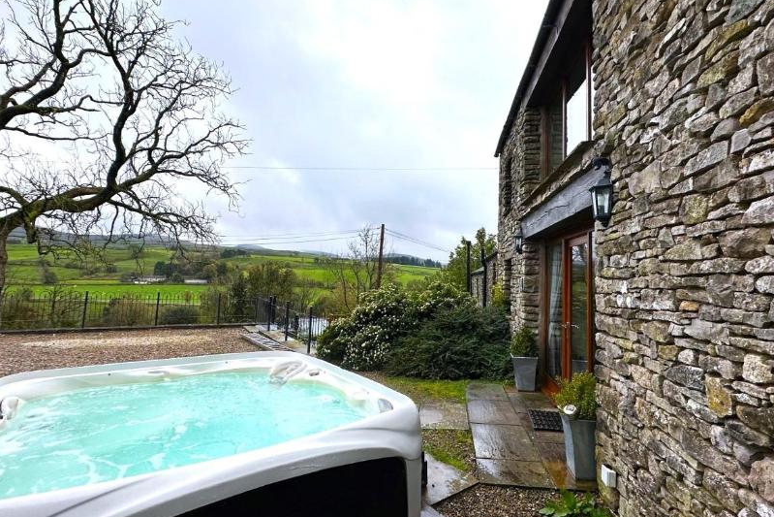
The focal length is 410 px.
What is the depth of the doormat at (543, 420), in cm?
435.7
